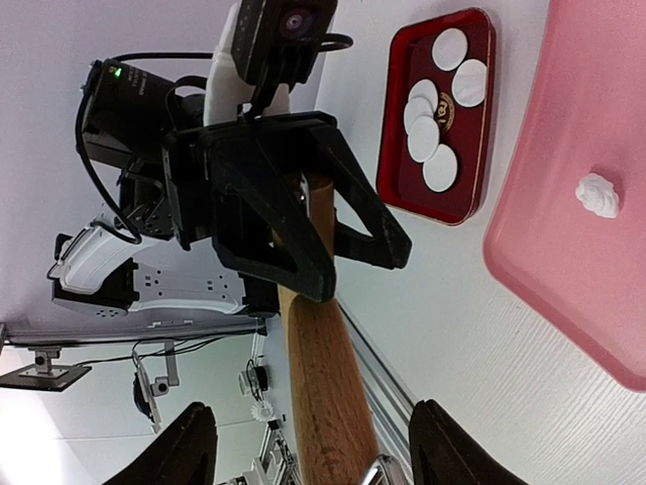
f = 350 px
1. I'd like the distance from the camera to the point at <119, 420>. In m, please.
1.402 metres.
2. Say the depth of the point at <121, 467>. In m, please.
1.611 metres.
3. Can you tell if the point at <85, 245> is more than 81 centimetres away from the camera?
No.
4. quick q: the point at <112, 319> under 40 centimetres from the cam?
No.
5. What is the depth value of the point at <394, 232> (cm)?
14.3 centimetres.
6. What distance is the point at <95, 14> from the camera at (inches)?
16.6 inches.
